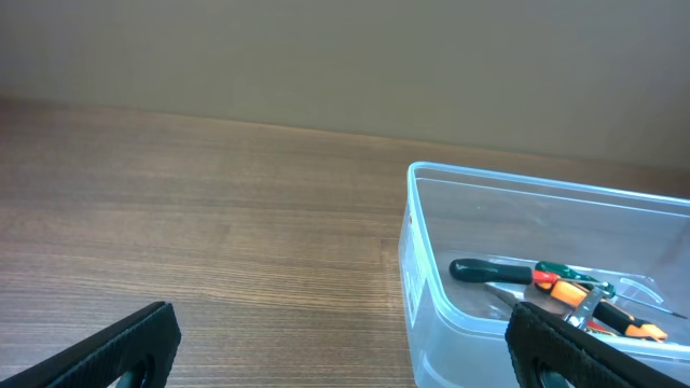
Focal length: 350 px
(1) Would the hand remain short of the container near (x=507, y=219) following a 30 cm forward move along its axis?
(a) No
(b) Yes
Solution: a
(2) Relative to my fingertips, how far to the side is the screwdriver near (x=470, y=269)?
(a) right 12.0 cm
(b) left 12.0 cm
Solution: a
(3) What side-to-side motion aligns the claw with the container?
(a) left 16.5 cm
(b) right 16.5 cm
Solution: b
(4) Can you tell how far the screwdriver near (x=470, y=269) is from the camera?
(a) 33.4 cm
(b) 82.4 cm
(c) 129.5 cm
(d) 52.4 cm
Solution: a
